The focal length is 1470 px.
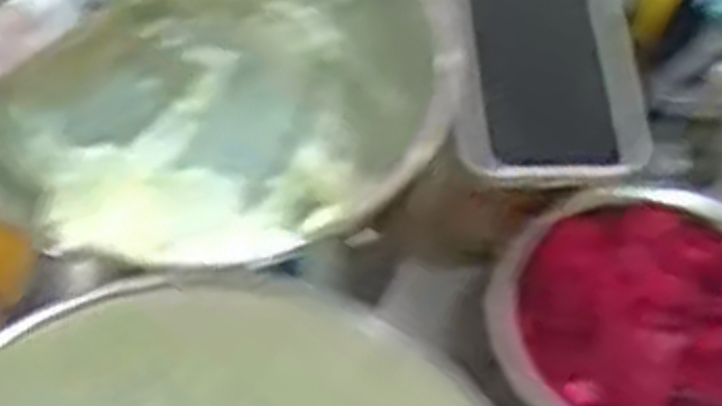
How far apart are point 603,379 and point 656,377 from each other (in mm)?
24

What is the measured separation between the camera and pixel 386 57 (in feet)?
2.225

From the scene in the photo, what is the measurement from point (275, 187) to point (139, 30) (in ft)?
0.378

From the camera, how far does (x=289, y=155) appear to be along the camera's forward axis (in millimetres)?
800

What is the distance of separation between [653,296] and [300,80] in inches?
8.27

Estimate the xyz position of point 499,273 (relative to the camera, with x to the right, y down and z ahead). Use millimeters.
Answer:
(67, 34, 732)

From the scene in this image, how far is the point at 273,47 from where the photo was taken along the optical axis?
77.3 cm

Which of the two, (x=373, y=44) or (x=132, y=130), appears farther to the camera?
(x=132, y=130)

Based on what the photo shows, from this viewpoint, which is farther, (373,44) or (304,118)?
(304,118)

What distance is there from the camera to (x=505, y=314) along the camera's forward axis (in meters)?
0.725

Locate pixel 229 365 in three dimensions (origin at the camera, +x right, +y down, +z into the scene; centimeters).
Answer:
(-5.6, 6.8, 62.1)

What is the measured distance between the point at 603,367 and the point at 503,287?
6.0cm

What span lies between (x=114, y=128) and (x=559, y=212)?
9.55 inches

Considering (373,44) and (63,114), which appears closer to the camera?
(373,44)

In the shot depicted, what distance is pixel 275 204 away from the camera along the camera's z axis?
0.806m

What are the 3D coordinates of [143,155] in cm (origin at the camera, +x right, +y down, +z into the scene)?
(-11.7, -2.5, 78.5)

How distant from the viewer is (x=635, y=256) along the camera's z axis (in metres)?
0.743

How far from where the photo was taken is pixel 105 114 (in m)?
0.796

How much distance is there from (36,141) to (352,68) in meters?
0.160

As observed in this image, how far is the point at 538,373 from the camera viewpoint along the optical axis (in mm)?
719

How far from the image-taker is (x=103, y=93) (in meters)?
0.788
